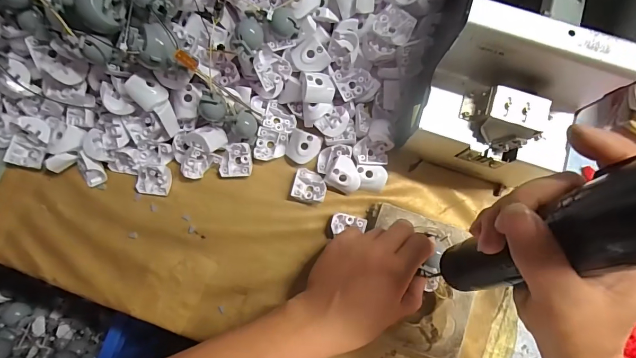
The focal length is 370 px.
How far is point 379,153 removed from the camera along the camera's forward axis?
366 mm

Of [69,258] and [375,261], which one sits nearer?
[375,261]

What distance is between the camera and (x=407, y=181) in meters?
0.367

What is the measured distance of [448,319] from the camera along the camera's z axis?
32.2 cm

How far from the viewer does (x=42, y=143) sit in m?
0.357

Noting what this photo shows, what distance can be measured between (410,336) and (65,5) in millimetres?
392

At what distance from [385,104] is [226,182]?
0.177 meters

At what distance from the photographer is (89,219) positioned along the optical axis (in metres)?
0.358

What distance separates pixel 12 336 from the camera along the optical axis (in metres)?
0.535

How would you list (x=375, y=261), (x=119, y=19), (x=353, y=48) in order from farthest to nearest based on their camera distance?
1. (x=353, y=48)
2. (x=119, y=19)
3. (x=375, y=261)

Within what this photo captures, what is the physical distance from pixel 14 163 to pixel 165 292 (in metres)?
0.197

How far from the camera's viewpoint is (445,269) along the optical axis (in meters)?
0.265

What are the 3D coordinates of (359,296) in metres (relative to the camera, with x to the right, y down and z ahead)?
(0.029, 0.083, 0.261)

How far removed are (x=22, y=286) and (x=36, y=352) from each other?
0.107 meters

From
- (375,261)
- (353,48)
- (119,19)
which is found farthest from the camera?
(353,48)

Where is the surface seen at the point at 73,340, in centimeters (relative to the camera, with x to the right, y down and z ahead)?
(-38.0, 25.1, 57.2)

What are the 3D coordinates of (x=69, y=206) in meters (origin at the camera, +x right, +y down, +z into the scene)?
(-0.244, 0.027, 0.360)

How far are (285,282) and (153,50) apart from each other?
0.765 feet

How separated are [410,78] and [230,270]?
251 mm

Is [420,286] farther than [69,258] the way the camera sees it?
No

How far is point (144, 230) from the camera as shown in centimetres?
35.3

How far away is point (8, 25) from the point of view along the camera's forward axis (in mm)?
333
